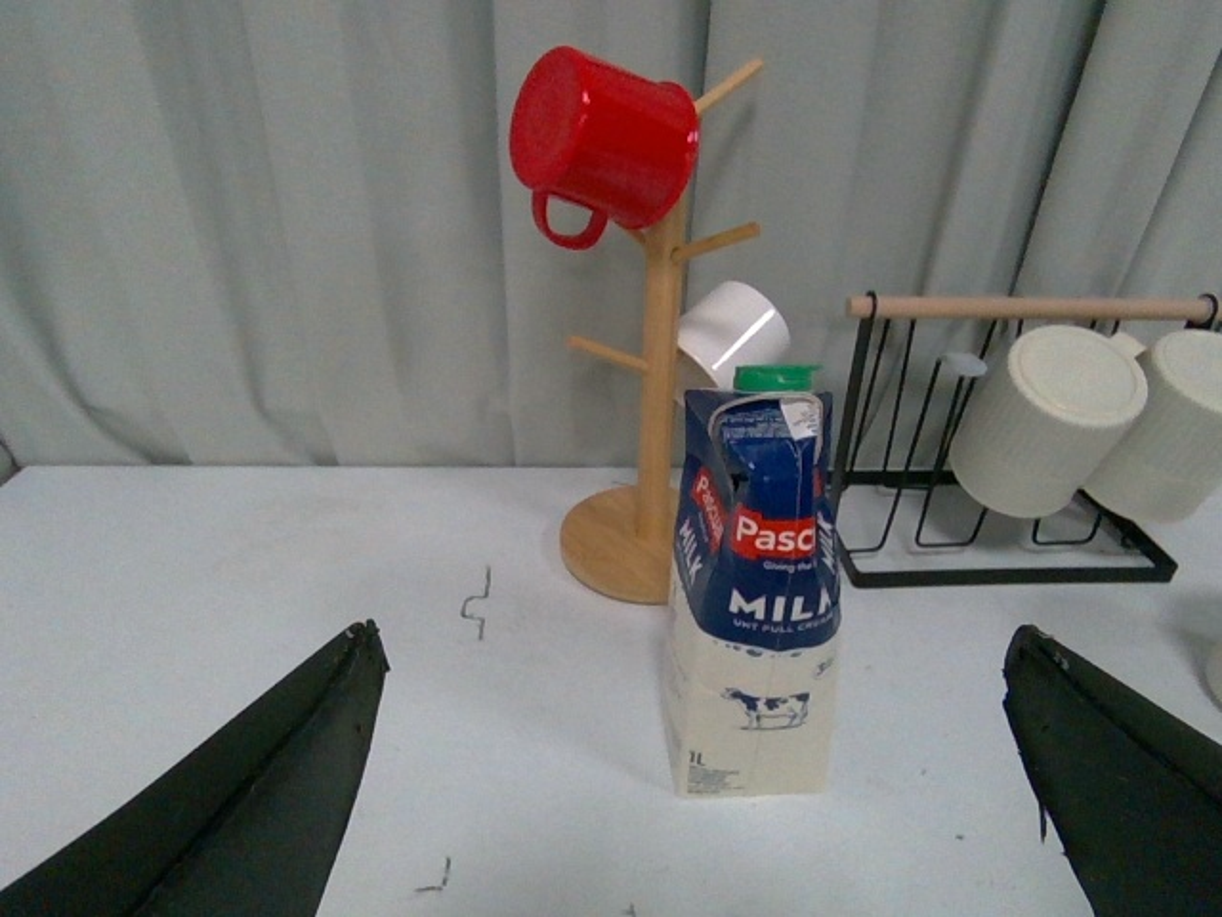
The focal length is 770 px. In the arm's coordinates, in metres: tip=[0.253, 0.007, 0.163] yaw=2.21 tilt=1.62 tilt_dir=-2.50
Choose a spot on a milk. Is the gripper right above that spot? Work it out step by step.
Milk: at (753, 595)
Spot straight below the gripper: below the image
Error right in the image ≈ 0.047 m
Error up in the image ≈ 0.149 m
Image right, in the arm's axes = (cos(yaw), sin(yaw)) = (cos(2.21), sin(2.21)) = (-0.597, 0.803)
Image up, in the arm's axes = (-sin(yaw), cos(yaw)) = (-0.803, -0.597)
Move = error right × image right + error up × image up = 0.047 × (-0.597, 0.803) + 0.149 × (-0.803, -0.597) = (-0.148, -0.051) m
Goal = tip + move = (0.253, 0.007) + (-0.148, -0.051) = (0.105, -0.044) m
Distance to move = √((-0.148)² + (-0.051)²) = 0.157 m
Lined up (within 0.02 m)? 0.157 ≥ 0.02, so no
